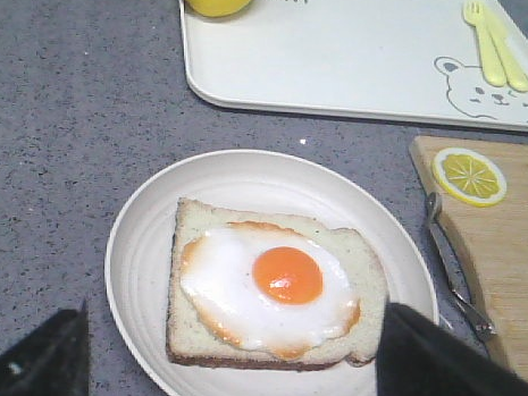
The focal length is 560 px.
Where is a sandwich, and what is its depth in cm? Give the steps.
Position in the image: (270, 286)
Opposite edges: (169, 280), (386, 298)
Apparent size = √((386 − 169)² + (298 − 280)²) = 218 px
True size ≈ 13.1 cm
Depth = focal length × true size ÷ apparent size = 560 × 13.1 ÷ 218 = 33.7 cm
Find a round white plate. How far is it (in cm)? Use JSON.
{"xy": [209, 390], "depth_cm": 29.4}
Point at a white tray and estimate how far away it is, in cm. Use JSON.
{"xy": [367, 44], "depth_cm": 55.1}
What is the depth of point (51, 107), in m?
0.409
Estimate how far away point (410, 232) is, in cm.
40.2
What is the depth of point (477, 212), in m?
0.408
